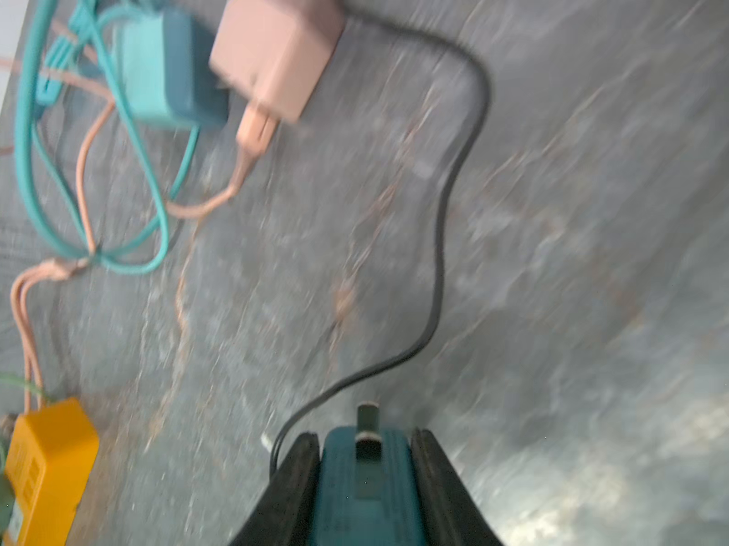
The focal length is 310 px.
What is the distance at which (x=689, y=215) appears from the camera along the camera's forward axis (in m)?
0.087

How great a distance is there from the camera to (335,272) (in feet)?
0.450

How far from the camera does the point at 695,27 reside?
84mm

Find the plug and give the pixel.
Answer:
(365,482)

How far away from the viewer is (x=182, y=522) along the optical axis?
0.630 feet

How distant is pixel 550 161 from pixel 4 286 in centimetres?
45.8

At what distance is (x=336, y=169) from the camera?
13.4 cm

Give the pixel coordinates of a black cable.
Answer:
(438,264)

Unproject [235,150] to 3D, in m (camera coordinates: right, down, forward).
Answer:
(-0.067, -0.060, 0.159)

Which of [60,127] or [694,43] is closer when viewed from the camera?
[694,43]

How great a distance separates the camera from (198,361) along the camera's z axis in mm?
179

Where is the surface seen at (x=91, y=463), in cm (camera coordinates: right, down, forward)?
(-21.0, 13.7, 23.5)

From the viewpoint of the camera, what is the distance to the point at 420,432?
89mm

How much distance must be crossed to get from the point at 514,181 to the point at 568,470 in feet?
0.304

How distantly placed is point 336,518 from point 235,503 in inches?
5.58

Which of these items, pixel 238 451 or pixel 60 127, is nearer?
pixel 238 451

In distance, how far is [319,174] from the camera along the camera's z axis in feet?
0.454

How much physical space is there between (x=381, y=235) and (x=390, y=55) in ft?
0.221

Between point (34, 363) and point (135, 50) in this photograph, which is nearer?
point (135, 50)
